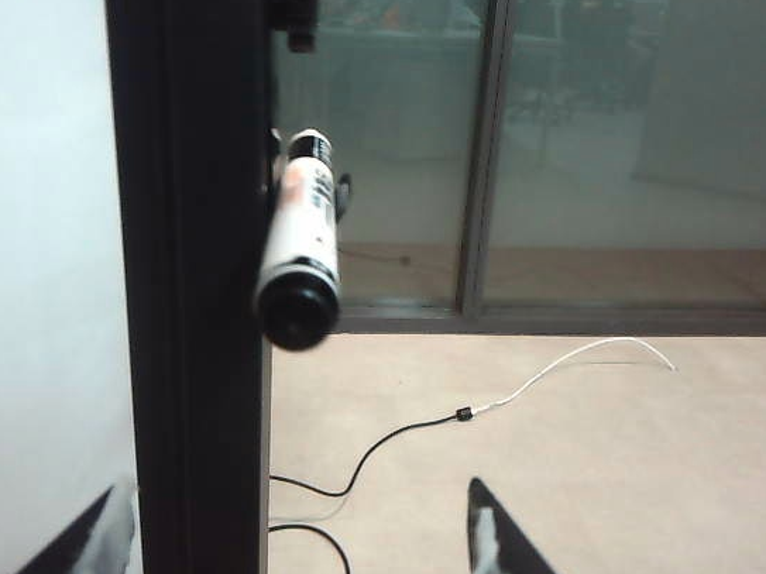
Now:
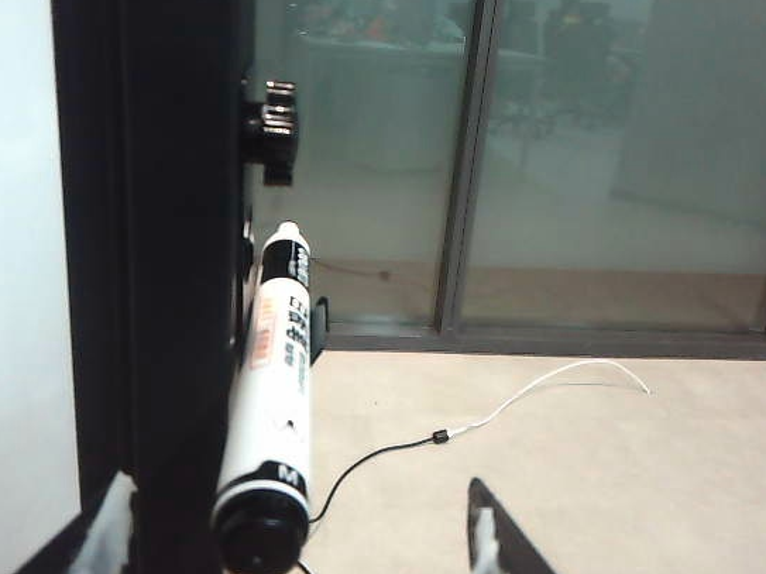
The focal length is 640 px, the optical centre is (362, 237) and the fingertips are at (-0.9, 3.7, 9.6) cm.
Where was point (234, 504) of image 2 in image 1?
[274, 284]
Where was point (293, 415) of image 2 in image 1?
[321, 235]
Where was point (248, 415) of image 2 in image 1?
[284, 233]
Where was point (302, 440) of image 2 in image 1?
[330, 252]
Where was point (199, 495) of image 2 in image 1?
[240, 335]
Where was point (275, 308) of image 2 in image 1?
[302, 174]
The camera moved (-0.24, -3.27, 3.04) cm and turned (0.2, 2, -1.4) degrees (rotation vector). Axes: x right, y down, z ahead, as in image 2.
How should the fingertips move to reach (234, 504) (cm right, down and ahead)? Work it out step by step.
In image 1: (274, 284)
Lens distortion: small
Corrected for the turn = (274, 284) rotated by (-0.2, -2, 1.4) degrees = (250, 284)
Shift in y = 284 - 504 = -220 px
Pixels from centre = 284 - 237 = 47 px
Depth = (focal length * move down - pixels from centre * move ahead) / shift = (640 * (-3.27) - 47 * 3.04) / (-220) = (-2092.8 - 142.88) / (-220) = -2235.68 / (-220) = 10.2 cm
Right of the camera = (x - centre x) * depth / focal length = (234 - 362) * 10.2 / 640 = -2.0 cm
Down from the camera = (y - centre y) * depth / focal length = (504 - 237) * 10.2 / 640 = 4.3 cm
From the fingertips = (right, down, depth) - fingertips = (-2.0, 4.3, 10.2) - (-0.9, 3.7, 9.6) = (-1.1, 0.6, 0.6) cm
Is that point where the fingertips would close? yes
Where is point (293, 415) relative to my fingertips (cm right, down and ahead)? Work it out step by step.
In image 1: (321, 235)
Lens distortion: small
Corrected for the turn = (321, 235) rotated by (-0.2, -2, 1.4) degrees = (299, 236)
Shift in y = 236 - 415 = -179 px
Pixels from centre = 236 - 237 = -1 px
Depth = (focal length * move down - pixels from centre * move ahead) / shift = (640 * (-3.27) - (-1) * 3.04) / (-179) = (-2092.8 - (-3.04)) / (-179) = -2089.76 / (-179) = 11.7 cm
Right of the camera = (x - centre x) * depth / focal length = (293 - 362) * 11.7 / 640 = -1.3 cm
Down from the camera = (y - centre y) * depth / focal length = (415 - 237) * 11.7 / 640 = 3.3 cm
From the fingertips = (right, down, depth) - fingertips = (-1.3, 3.3, 11.7) - (-0.9, 3.7, 9.6) = (-0.4, -0.4, 2.1) cm
Is that point where the fingertips would close? no
